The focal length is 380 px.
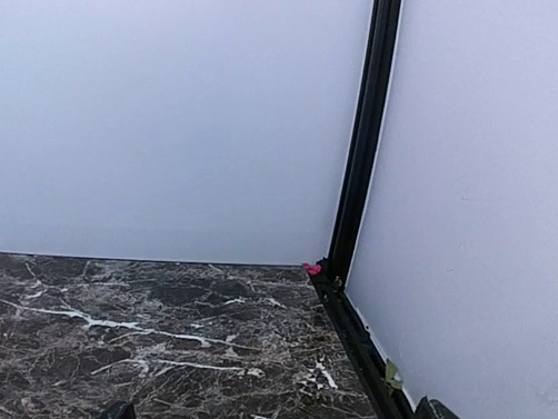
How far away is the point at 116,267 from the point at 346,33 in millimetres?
456

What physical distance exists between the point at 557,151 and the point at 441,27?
0.724 ft

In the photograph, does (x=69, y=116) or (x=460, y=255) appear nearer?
(x=460, y=255)

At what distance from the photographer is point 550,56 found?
22.9 cm

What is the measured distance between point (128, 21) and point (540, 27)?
462 mm

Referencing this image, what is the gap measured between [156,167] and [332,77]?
278 millimetres

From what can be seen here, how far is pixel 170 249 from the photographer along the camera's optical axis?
21.94 inches

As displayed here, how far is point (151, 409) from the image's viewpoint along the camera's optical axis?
11.17 inches

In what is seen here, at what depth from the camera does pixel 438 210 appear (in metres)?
0.380

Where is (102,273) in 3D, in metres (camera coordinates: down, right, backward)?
(0.084, -0.237, -0.470)

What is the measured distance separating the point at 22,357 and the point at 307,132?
45.7 cm

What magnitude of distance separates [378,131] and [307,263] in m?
0.228

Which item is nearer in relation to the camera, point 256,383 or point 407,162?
point 256,383

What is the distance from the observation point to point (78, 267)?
0.474 m

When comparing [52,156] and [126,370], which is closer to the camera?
[126,370]

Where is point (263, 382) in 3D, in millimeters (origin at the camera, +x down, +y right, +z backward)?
(166, -14, -339)

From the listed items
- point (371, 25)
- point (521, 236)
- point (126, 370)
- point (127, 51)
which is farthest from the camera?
point (371, 25)

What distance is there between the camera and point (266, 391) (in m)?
0.327

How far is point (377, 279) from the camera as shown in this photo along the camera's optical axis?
50.4 cm

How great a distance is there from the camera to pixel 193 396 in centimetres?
30.8

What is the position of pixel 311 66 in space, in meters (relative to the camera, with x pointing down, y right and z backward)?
(-0.199, 0.046, -0.503)

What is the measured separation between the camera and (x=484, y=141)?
0.313 meters

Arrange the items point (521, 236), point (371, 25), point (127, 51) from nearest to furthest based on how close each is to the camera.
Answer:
point (521, 236)
point (127, 51)
point (371, 25)
